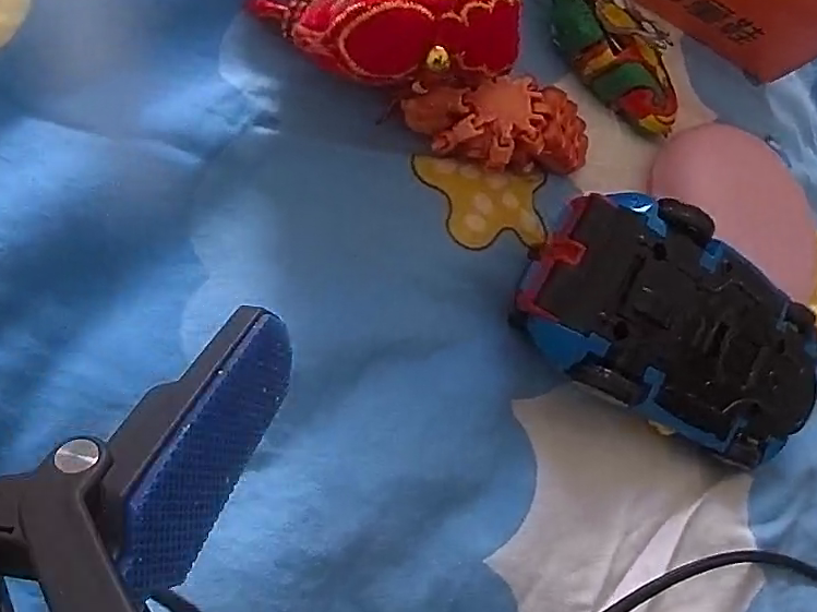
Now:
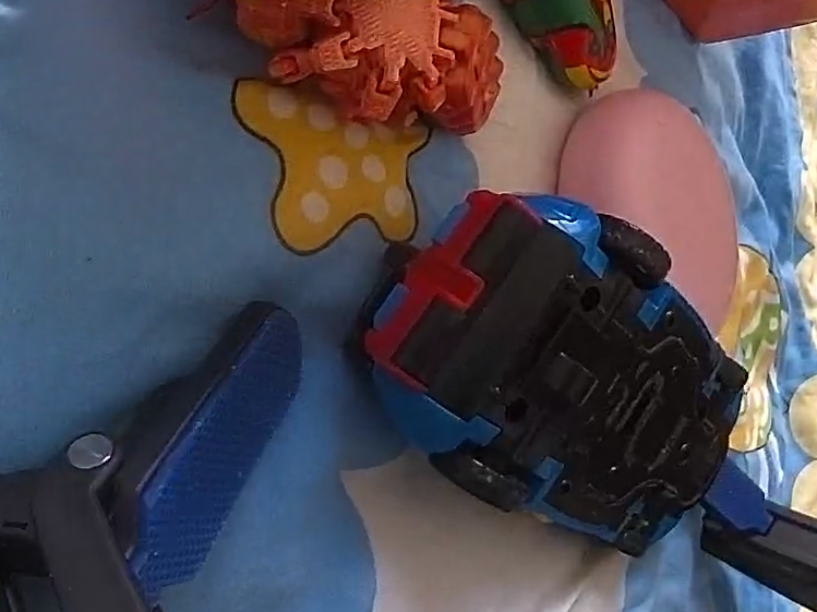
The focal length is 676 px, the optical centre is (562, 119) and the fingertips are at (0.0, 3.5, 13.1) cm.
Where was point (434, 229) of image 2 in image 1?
[553, 227]
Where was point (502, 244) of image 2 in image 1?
[593, 223]
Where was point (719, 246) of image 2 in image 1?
[798, 235]
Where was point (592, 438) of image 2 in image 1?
[682, 352]
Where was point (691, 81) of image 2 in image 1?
[761, 115]
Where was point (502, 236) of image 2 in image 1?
[593, 218]
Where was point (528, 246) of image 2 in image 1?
[610, 221]
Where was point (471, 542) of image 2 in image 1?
[613, 450]
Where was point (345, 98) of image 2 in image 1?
[482, 158]
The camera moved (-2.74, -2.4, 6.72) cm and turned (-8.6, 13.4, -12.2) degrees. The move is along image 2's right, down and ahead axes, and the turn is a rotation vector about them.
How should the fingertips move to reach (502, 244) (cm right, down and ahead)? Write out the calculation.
In image 1: (593, 223)
Lens distortion: small
Without the rotation = (593, 223) rotated by (8.6, -13.4, 12.2) degrees = (423, 109)
Shift in y = 109 - 244 = -135 px
Pixels from centre = 109 - 119 = -10 px
Depth = (focal length · move down - pixels from centre · move ahead) / shift = (676 · (-2.4) - (-10) · 6.72) / (-135) = (-1622.4 - (-67.2)) / (-135) = -1555.2 / (-135) = 11.5 cm
Right of the camera = (x - centre x) · depth / focal length = (502 - 562) · 11.5 / 676 = -1.0 cm
Down from the camera = (y - centre y) · depth / focal length = (244 - 119) · 11.5 / 676 = 2.1 cm
Offset = (right, down, depth) - fingertips = (-1.0, 2.1, 11.5) - (0.0, 3.5, 13.1) = (-1.0, -1.4, -1.6) cm
If I closed now, would that point be between the fingertips? maybe
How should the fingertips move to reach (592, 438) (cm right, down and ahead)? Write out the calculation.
In image 1: (682, 352)
Lens distortion: large, but it has little effect on this depth
Without the rotation = (682, 352) rotated by (8.6, -13.4, 12.2) degrees = (483, 245)
Shift in y = 245 - 438 = -193 px
Pixels from centre = 245 - 119 = 126 px
Depth = (focal length · move down - pixels from centre · move ahead) / shift = (676 · (-2.4) - 126 · 6.72) / (-193) = (-1622.4 - 846.72) / (-193) = -2469.12 / (-193) = 12.8 cm
Right of the camera ≈ 0.6 cm
Down from the camera ≈ 6.6 cm
Offset = (right, down, depth) - fingertips = (0.6, 6.6, 12.8) - (0.0, 3.5, 13.1) = (0.6, 3.1, -0.3) cm
If I closed now, would that point be between the fingertips? no
